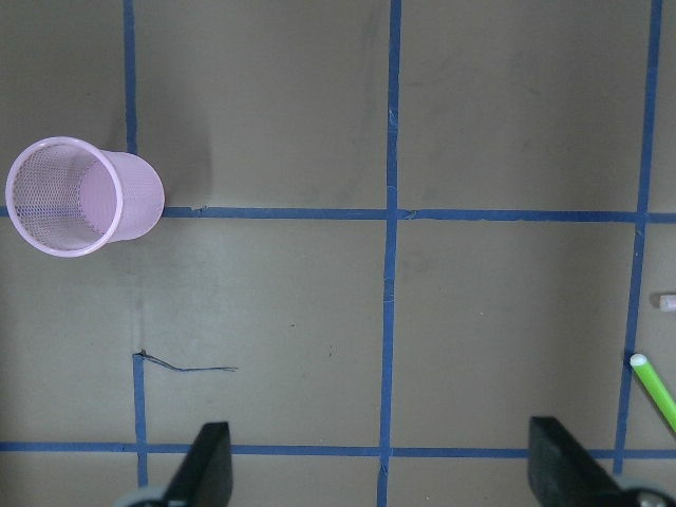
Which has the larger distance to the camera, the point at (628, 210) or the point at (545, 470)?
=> point at (628, 210)
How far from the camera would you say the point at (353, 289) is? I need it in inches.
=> 18.8
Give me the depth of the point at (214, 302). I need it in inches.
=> 18.9
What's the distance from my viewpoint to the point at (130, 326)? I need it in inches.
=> 19.0
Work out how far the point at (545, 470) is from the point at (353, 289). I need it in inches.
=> 13.7
